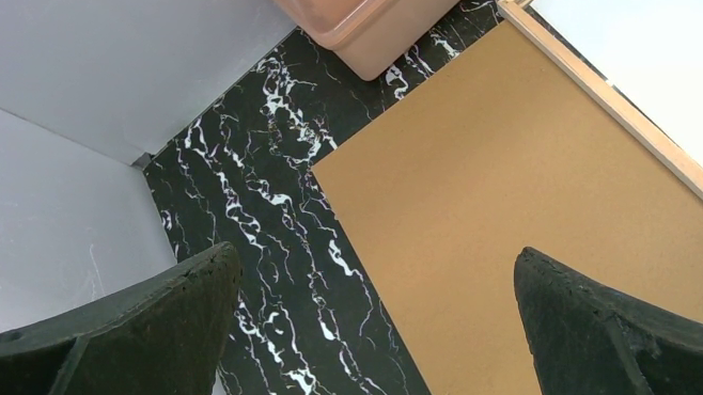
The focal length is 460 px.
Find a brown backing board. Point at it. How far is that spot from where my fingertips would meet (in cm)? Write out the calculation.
Where the fingertips would meet: pixel (375, 252), depth ≈ 14.9 cm
Brown backing board: pixel (496, 167), depth ≈ 49.5 cm
Ahead = object depth − fingertip depth = 49.5 − 14.9 = 34.6 cm
Right of the fingertips ≈ 12.4 cm
Down from the fingertips ≈ -5.1 cm
Straight-line distance = √(ahead² + right² + down²) = √(34.6² + 12.4² + (-5.1)²) = 37.1 cm
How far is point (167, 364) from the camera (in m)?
0.100
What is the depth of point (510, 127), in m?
0.505
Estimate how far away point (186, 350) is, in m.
0.109
